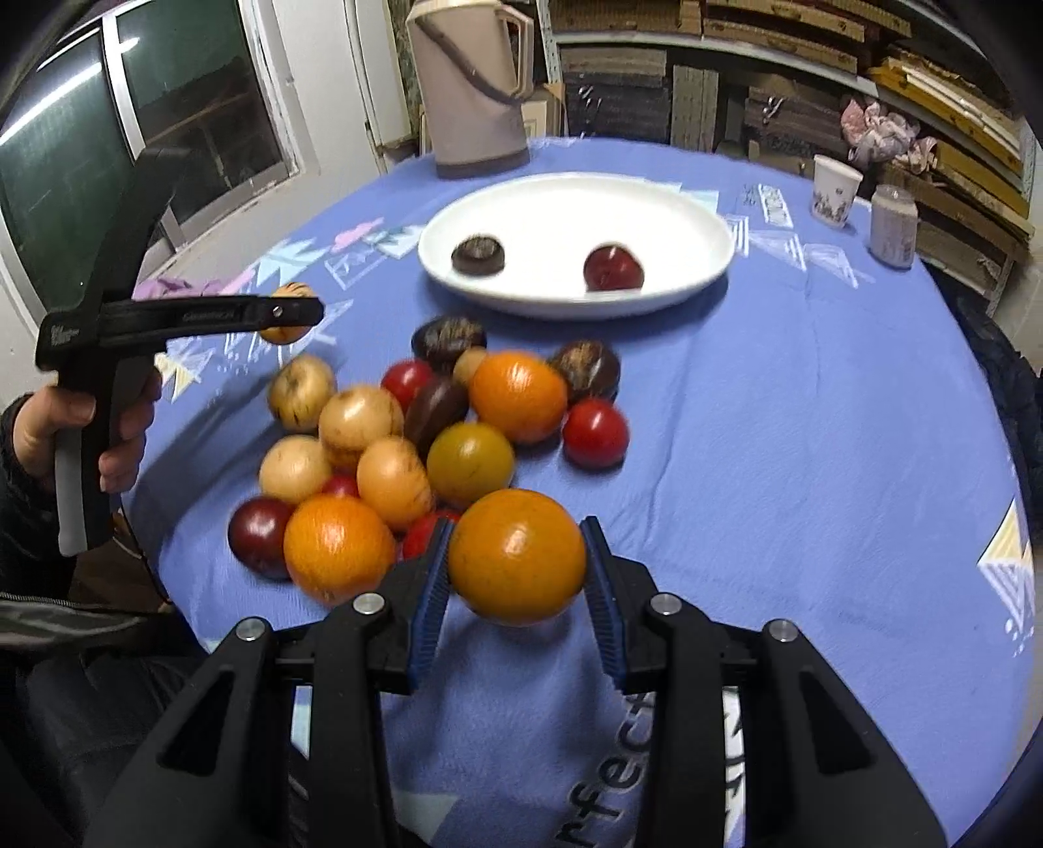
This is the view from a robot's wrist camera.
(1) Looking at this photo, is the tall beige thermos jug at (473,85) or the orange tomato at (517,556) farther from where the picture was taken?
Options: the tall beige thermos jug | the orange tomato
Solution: the tall beige thermos jug
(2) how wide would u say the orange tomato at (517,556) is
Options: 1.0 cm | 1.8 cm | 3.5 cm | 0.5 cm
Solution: 3.5 cm
